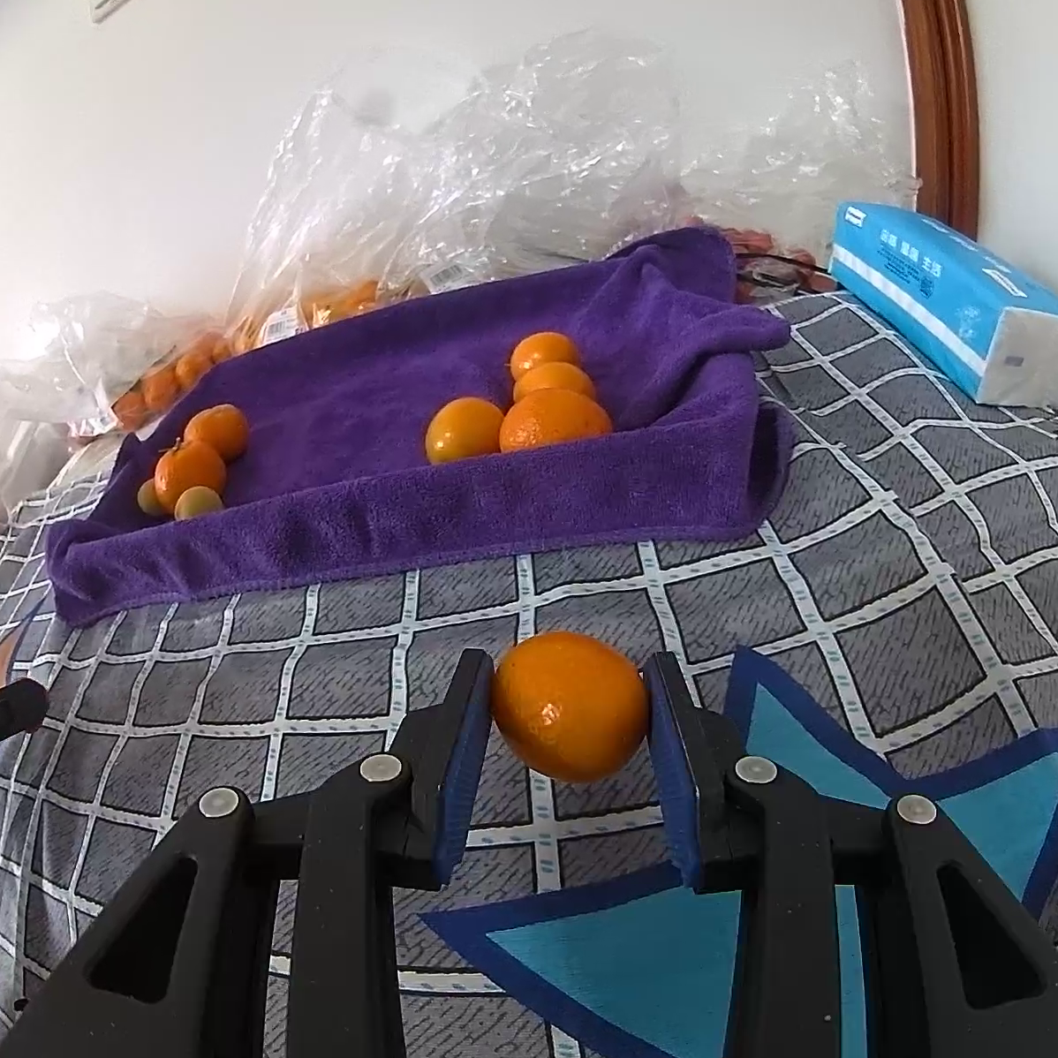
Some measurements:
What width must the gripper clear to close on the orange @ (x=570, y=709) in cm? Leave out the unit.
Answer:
3.2
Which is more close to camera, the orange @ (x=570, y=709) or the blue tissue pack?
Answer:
orange
